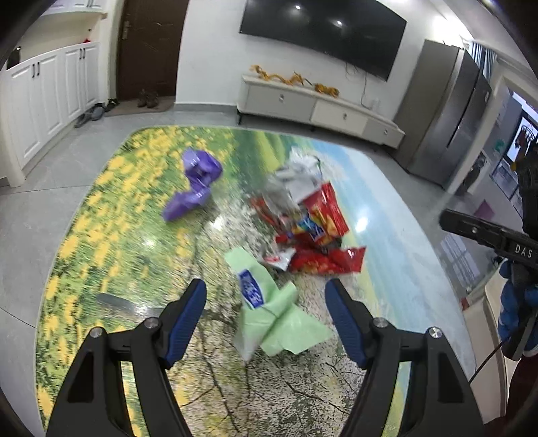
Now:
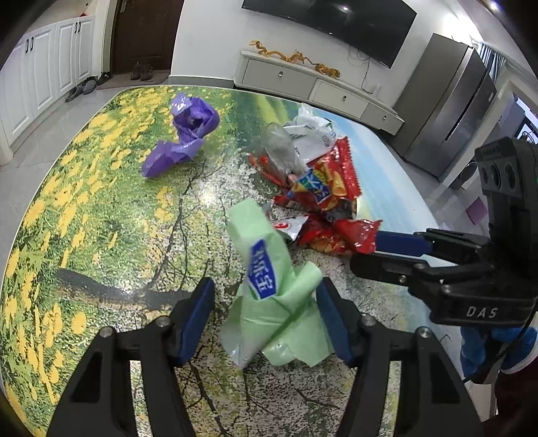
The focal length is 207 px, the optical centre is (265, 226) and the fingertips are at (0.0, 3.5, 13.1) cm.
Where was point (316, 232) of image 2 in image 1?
[303, 259]
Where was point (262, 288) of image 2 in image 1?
[254, 301]
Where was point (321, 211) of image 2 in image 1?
[318, 246]
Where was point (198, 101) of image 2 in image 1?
[204, 154]
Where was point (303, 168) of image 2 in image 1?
[295, 208]
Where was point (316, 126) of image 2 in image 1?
[305, 169]
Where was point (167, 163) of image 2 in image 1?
[183, 210]
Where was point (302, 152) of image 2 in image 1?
[293, 194]
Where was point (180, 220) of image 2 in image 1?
[196, 256]
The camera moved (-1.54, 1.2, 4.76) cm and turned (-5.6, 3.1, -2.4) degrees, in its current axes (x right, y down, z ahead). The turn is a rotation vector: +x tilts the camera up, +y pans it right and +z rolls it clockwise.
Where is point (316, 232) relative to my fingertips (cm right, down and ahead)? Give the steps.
Match in image 1: (303, 259)
Lens distortion: small
With the camera's turn undone = (303, 259) rotated by (5.6, -3.1, 2.4) degrees = (290, 240)
Shift in x = 290 - 316 = -26 px
Pixels from centre = 290 - 265 = 25 px
Depth = (focal length · move right - pixels from centre · move ahead) / shift = (207 · (-1.54) - 25 · 4.76) / (-26) = (-318.78 - 119) / (-26) = -437.78 / (-26) = 16.8 cm
Right of the camera = (x - centre x) · depth / focal length = (316 - 265) · 16.8 / 207 = 4.1 cm
Down from the camera = (y - centre y) · depth / focal length = (232 - 226) · 16.8 / 207 = 0.5 cm
Offset = (right, down, depth) - fingertips = (4.1, 0.5, 16.8) - (0.0, 3.5, 13.1) = (4.1, -3.0, 3.7) cm
If I closed now, would that point be between the fingertips? no
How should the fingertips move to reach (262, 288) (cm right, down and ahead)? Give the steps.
Match in image 1: (254, 301)
Lens distortion: small
With the camera's turn undone = (254, 301) rotated by (5.6, -3.1, 2.4) degrees = (241, 278)
Shift in x = 241 - 262 = -21 px
Pixels from centre = 241 - 265 = -24 px
Depth = (focal length · move right - pixels from centre · move ahead) / shift = (207 · (-1.54) - (-24) · 4.76) / (-21) = (-318.78 - (-114.24)) / (-21) = -204.54 / (-21) = 9.7 cm
Right of the camera = (x - centre x) · depth / focal length = (262 - 265) · 9.7 / 207 = -0.1 cm
Down from the camera = (y - centre y) · depth / focal length = (288 - 226) · 9.7 / 207 = 2.9 cm
Offset = (right, down, depth) - fingertips = (-0.1, 2.9, 9.7) - (0.0, 3.5, 13.1) = (-0.1, -0.6, -3.4) cm
If I closed now, would that point be between the fingertips? maybe
